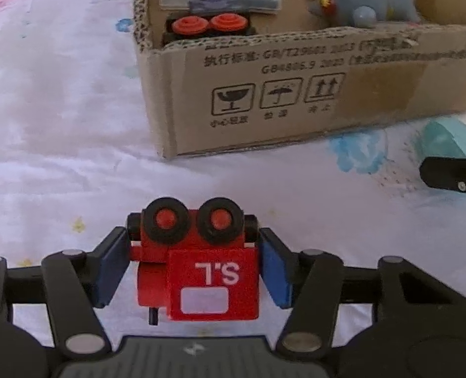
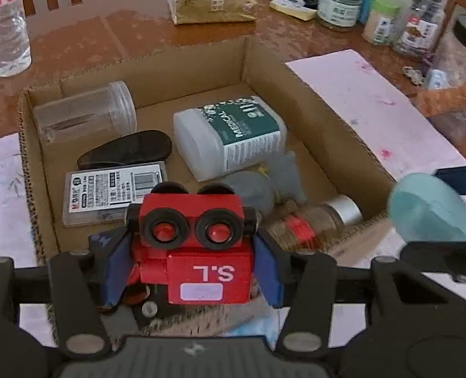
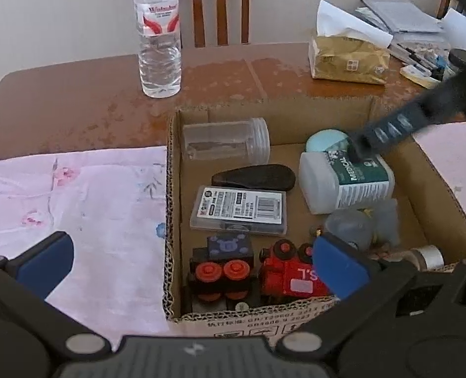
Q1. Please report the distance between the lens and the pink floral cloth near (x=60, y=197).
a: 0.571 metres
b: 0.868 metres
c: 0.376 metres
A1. c

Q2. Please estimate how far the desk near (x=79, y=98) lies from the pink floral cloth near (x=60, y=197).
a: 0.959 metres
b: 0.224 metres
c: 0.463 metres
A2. b

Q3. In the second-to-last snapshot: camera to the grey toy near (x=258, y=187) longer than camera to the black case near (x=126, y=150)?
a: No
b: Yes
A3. a

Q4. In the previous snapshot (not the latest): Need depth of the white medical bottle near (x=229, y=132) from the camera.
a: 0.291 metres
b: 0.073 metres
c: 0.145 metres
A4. a

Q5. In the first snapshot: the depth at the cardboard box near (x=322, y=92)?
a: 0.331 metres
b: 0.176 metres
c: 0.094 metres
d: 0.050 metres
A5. b

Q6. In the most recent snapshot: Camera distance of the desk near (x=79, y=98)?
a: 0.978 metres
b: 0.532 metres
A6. b

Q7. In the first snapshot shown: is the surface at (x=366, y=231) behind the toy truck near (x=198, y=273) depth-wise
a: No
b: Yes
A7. b

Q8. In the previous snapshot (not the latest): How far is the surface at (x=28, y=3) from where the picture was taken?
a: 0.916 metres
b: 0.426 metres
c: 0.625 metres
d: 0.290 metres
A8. a

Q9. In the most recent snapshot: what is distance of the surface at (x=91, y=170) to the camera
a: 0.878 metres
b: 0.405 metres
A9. b

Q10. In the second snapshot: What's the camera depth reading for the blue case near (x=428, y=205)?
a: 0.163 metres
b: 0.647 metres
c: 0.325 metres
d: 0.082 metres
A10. a

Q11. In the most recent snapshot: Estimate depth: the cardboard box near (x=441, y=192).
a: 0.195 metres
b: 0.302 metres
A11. b

